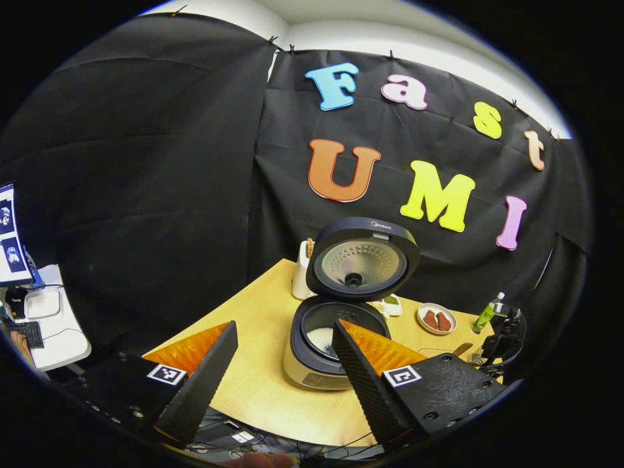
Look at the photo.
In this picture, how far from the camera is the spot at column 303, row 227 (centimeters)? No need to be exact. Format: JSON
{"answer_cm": 98}
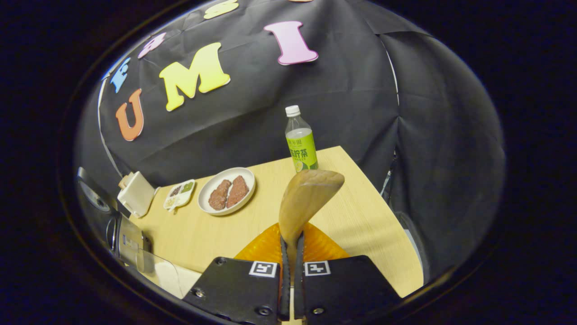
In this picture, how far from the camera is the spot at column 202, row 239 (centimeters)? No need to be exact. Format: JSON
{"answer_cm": 28}
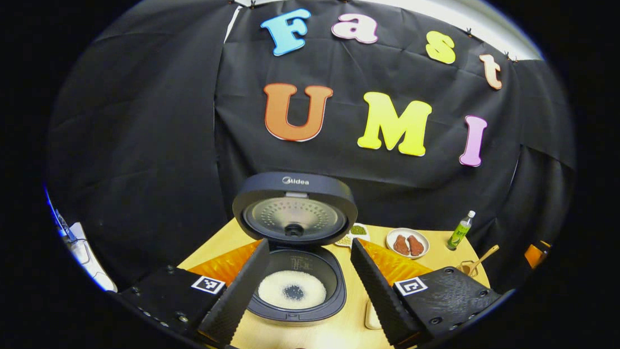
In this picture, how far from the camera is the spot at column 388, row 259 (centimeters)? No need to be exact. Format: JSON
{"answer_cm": 11}
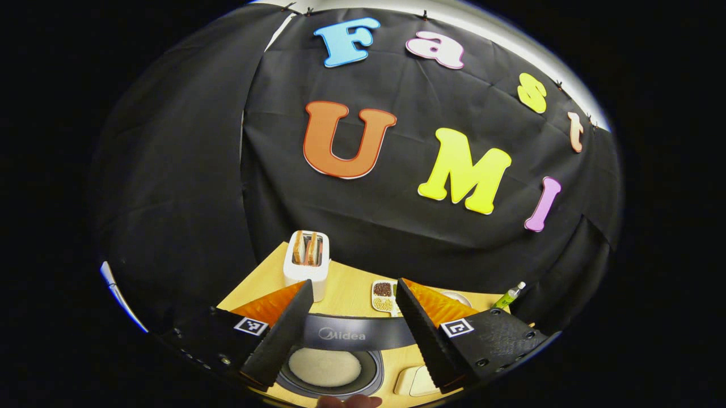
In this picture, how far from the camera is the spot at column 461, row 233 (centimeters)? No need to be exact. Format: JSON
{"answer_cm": 64}
